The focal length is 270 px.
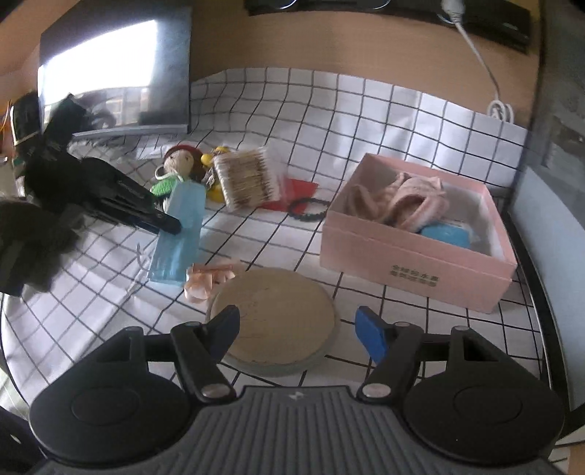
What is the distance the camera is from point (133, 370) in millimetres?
62

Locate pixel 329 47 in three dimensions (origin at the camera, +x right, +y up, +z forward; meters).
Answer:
(0.061, 0.336, 0.366)

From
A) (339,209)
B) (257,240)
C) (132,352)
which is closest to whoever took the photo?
(132,352)

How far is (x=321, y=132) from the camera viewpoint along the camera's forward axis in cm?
43.1

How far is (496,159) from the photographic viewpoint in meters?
0.305

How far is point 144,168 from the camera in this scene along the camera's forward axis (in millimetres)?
457

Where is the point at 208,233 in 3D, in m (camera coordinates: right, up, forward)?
(-0.107, 0.019, 0.338)

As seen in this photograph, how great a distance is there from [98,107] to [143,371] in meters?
0.674

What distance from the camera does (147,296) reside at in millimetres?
255

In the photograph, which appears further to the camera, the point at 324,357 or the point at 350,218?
the point at 350,218

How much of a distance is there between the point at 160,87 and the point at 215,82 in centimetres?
13.5

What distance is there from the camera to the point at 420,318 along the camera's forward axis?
235mm

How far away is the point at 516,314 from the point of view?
22.5 centimetres

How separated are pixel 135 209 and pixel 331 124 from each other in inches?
13.41

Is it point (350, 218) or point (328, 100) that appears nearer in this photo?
point (350, 218)

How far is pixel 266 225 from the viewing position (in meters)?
0.351

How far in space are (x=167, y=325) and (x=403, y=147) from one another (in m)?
0.410

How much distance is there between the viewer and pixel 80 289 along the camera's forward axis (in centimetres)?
25.5

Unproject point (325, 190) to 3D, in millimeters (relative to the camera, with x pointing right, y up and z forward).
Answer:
(50, 89, 421)

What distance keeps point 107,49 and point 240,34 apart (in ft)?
1.007

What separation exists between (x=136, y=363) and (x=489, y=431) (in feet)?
0.311

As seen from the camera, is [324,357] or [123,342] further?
[324,357]

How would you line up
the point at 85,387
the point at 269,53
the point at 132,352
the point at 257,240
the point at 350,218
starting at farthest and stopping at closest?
the point at 269,53
the point at 257,240
the point at 350,218
the point at 132,352
the point at 85,387
